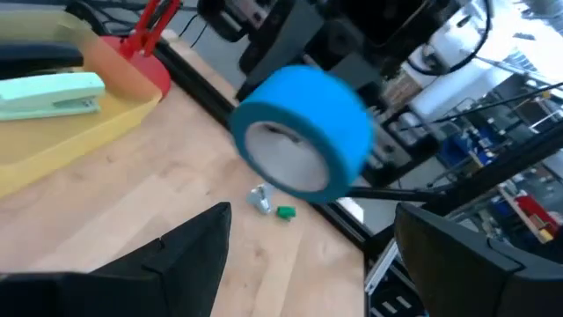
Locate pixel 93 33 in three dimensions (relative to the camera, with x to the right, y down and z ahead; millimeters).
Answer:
(-296, -199, 438)

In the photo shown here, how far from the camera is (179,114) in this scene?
0.56 meters

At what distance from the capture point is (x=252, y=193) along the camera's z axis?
53.7cm

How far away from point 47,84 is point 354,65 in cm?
38.9

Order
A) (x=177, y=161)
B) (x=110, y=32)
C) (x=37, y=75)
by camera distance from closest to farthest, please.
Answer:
(x=37, y=75) < (x=177, y=161) < (x=110, y=32)

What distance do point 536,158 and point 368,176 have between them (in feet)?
1.63

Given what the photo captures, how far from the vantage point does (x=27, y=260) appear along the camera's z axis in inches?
10.72

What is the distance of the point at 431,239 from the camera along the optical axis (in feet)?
0.27

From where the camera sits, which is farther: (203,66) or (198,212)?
(203,66)

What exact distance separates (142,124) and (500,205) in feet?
16.07

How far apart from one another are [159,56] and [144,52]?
12.0 cm

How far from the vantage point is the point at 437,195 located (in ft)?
1.96

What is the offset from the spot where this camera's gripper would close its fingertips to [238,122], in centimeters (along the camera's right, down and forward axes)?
(-3.0, -3.6, 1.5)

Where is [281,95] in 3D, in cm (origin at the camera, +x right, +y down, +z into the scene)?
(-0.1, -2.5, 10.9)

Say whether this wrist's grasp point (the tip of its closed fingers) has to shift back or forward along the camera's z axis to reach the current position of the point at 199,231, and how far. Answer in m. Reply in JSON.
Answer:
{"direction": "back", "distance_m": 0.031}

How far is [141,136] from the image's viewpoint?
0.47m

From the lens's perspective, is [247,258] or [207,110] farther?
[207,110]

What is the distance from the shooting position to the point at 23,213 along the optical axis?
0.29m

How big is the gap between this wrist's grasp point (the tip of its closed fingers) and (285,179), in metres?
0.03

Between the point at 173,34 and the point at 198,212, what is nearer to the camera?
the point at 198,212

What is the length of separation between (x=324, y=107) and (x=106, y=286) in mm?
85

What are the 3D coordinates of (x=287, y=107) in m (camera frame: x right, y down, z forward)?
(0.001, -0.020, 0.105)

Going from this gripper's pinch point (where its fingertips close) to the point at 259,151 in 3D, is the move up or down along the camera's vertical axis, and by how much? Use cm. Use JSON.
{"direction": "up", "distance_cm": 2.4}

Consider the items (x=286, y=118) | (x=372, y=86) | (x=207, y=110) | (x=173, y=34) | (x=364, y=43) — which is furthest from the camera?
(x=173, y=34)

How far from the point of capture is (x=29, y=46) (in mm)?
362

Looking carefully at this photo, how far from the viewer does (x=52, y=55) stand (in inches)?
14.82

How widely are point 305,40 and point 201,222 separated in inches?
4.73
